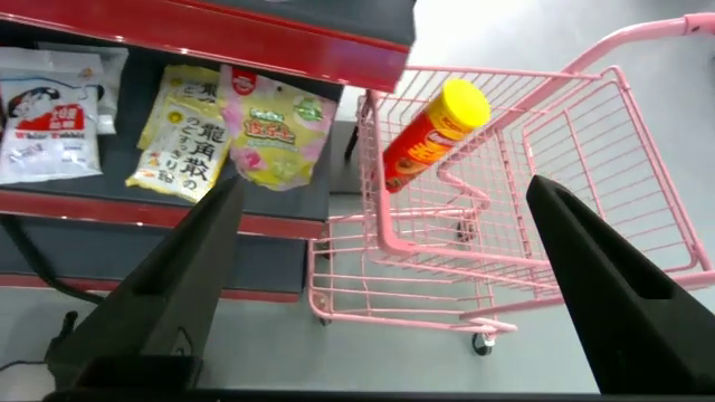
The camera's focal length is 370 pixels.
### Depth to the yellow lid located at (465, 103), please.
approximately 449 millimetres

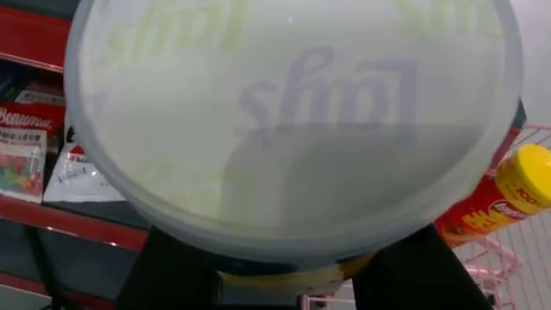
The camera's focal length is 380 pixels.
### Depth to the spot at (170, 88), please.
approximately 62 millimetres

